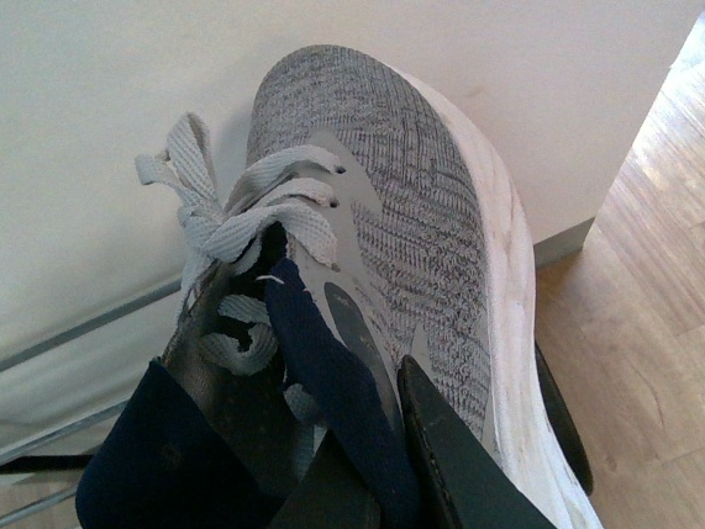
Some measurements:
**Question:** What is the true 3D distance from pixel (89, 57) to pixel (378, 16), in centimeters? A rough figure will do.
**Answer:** about 14 cm

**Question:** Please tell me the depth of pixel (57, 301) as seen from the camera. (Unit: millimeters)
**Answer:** about 358 mm

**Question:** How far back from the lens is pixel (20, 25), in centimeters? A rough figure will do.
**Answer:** about 20 cm

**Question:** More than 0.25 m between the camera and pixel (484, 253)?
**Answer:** no

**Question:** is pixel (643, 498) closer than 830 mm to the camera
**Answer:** yes

